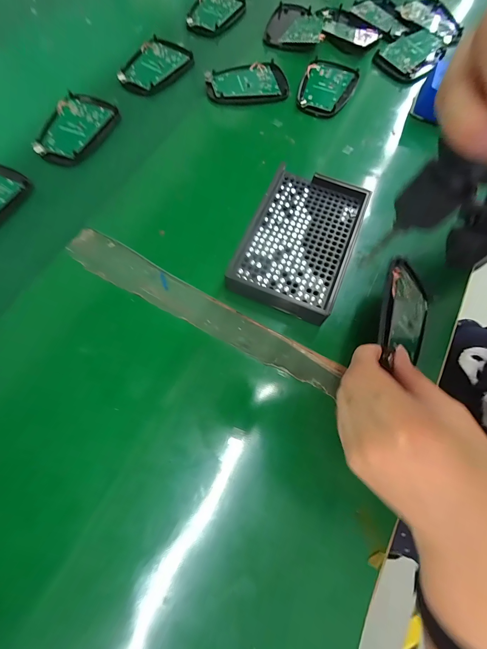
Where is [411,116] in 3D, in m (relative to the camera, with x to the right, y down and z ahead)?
(0.199, -0.247, 0.330)

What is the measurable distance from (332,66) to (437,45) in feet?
0.48

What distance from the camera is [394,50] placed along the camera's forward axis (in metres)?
0.36

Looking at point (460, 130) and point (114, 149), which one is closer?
point (460, 130)

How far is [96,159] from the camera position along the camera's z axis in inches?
12.10

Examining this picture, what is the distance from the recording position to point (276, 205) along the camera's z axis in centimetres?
26.4

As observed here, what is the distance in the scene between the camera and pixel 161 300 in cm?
24.2

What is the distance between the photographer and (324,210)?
263 mm

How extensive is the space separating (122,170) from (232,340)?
9.87 inches

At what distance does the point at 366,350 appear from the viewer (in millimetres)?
178

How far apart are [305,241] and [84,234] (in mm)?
206

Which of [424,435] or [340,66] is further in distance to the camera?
[340,66]

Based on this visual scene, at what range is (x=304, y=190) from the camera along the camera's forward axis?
0.887ft

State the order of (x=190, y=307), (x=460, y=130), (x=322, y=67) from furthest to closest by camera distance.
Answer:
(x=322, y=67), (x=190, y=307), (x=460, y=130)

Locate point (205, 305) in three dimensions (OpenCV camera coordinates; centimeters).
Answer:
(-3.3, -1.7, 24.2)

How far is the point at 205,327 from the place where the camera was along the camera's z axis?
23.5 centimetres

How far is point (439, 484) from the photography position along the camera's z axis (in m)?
0.13

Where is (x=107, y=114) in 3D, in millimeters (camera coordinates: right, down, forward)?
(-151, -234, 310)

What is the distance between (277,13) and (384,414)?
0.56 m

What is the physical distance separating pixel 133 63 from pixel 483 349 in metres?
0.54

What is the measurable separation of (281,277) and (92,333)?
1.070 ft

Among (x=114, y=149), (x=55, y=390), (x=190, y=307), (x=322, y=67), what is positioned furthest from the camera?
(x=55, y=390)

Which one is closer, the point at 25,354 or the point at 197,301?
the point at 197,301
